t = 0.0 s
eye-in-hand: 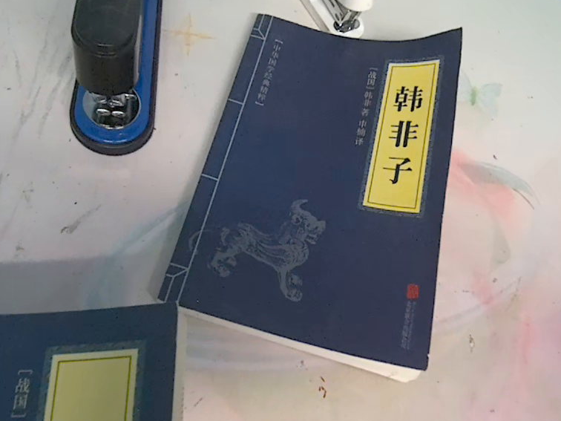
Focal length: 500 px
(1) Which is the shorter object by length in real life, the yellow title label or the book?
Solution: yellow title label
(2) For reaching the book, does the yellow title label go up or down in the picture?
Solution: down
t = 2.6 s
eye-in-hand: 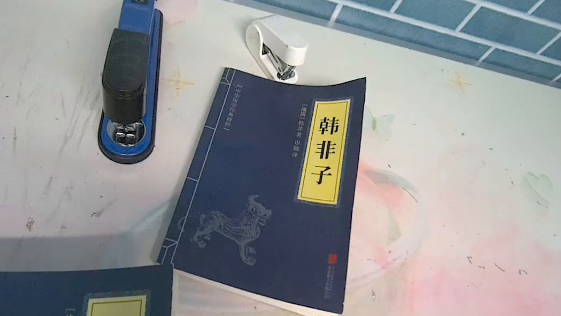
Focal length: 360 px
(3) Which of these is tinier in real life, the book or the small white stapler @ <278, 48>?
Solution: small white stapler
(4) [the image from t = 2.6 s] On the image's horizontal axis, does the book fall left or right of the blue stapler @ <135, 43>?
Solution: right
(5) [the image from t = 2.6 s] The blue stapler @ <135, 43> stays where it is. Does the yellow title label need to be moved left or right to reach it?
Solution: left
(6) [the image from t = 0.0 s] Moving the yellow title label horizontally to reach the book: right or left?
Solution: left
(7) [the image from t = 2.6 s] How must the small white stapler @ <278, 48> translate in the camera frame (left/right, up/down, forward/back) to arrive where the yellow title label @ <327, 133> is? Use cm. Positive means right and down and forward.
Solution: [3.9, 7.4, -2.2]
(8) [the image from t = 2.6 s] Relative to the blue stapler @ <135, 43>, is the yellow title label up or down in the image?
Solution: down
